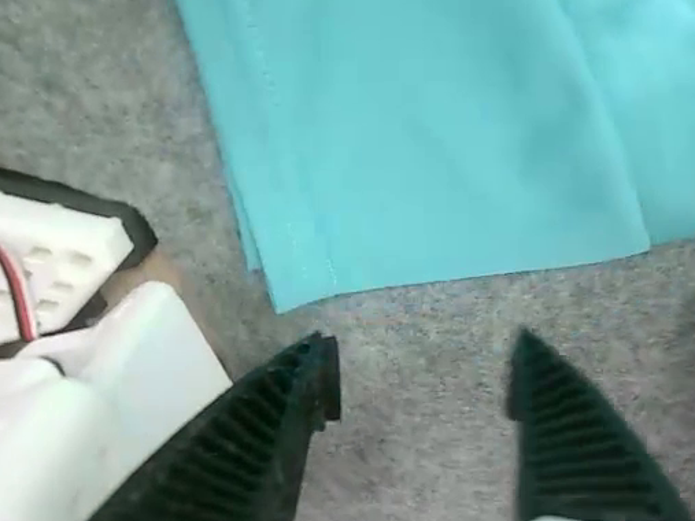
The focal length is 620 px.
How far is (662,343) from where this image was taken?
18.1 centimetres

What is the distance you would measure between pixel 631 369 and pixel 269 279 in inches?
4.41

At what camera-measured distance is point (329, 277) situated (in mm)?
174

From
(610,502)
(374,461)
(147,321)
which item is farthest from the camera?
(374,461)

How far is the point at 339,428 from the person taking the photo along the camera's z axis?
0.649 feet

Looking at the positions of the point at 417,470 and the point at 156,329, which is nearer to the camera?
the point at 156,329

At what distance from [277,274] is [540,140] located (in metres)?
0.078

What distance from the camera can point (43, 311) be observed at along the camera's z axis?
0.163 metres

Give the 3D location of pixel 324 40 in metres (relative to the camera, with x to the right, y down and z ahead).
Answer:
(-0.005, -0.051, 0.147)

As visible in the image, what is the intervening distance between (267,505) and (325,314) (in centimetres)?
9.2

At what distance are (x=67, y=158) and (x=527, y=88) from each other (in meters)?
0.115

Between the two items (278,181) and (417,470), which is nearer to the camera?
(278,181)

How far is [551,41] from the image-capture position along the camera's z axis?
5.75 inches

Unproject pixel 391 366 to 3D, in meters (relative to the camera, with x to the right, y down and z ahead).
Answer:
(0.013, 0.032, 0.187)

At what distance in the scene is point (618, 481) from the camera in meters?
0.083

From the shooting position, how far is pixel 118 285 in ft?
0.578

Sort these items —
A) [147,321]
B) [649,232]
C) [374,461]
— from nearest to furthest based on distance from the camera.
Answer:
[147,321], [649,232], [374,461]

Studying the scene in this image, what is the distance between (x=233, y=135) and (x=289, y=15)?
0.032 m

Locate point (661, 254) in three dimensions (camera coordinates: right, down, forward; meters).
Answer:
(0.087, -0.002, 0.169)

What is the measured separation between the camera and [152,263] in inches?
6.84

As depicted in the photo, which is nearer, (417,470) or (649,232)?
(649,232)

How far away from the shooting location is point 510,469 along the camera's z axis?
204 millimetres

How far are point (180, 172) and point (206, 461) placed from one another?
0.088m
